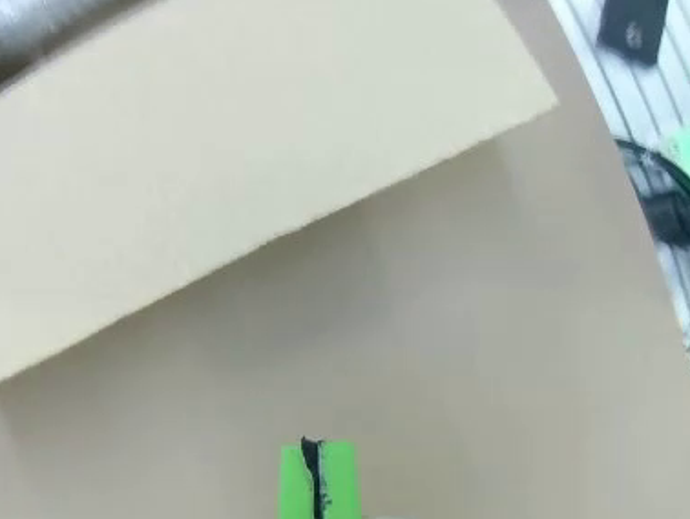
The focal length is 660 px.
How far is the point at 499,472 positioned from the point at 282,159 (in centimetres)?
25.2

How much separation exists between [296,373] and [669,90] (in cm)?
43.0

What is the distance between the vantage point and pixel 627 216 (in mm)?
403

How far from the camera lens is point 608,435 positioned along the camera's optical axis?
1.324ft

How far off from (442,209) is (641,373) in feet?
0.567

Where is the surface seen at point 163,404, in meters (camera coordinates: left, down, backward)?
(0.111, 0.089, -0.389)

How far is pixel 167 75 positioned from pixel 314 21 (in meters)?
0.070

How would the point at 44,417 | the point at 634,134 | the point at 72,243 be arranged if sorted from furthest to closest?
the point at 634,134 > the point at 44,417 > the point at 72,243

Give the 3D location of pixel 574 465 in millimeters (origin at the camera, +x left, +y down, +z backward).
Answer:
(-153, 131, -402)

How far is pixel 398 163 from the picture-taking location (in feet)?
0.870

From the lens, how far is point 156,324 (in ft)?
1.273

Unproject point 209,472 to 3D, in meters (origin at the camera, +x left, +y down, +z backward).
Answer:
(0.083, 0.132, -0.390)

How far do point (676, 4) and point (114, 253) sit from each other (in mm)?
562

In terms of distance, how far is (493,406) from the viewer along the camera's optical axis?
399 millimetres

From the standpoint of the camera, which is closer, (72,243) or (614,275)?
(72,243)

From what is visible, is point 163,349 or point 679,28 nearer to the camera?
point 163,349

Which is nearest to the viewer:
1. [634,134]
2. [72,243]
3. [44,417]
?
[72,243]

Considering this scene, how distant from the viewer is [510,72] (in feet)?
0.893

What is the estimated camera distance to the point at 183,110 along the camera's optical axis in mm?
275

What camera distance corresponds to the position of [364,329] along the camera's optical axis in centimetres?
39.5

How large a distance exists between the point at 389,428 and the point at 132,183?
22.0 cm

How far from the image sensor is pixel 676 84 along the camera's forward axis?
0.551 m
